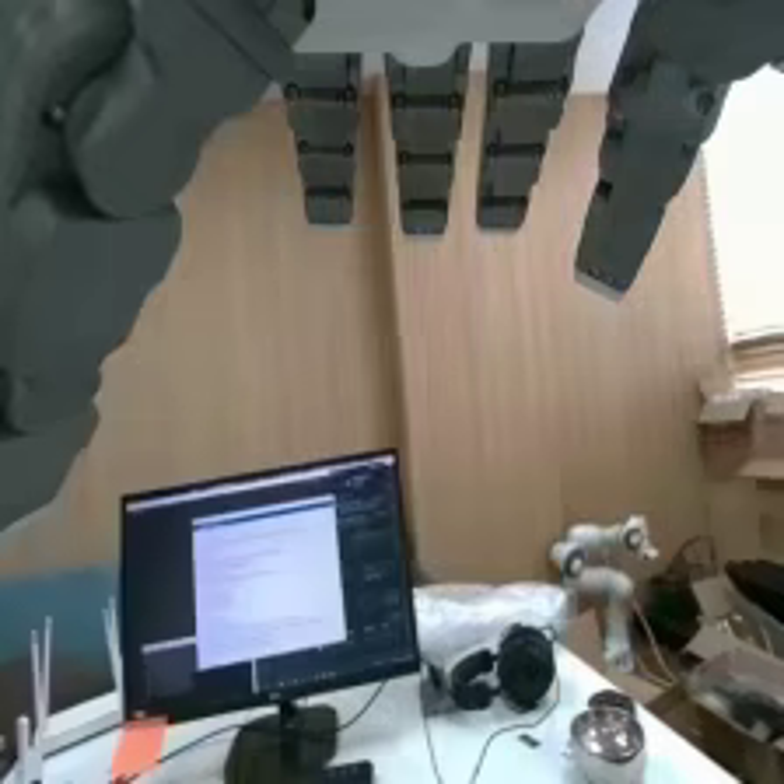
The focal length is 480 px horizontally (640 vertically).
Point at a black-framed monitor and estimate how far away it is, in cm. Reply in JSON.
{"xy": [285, 586], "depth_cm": 91.1}
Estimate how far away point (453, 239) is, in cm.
277.3
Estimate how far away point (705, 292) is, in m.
3.200
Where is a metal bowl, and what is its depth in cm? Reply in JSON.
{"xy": [607, 743], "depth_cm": 73.0}
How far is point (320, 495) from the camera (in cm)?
94.4
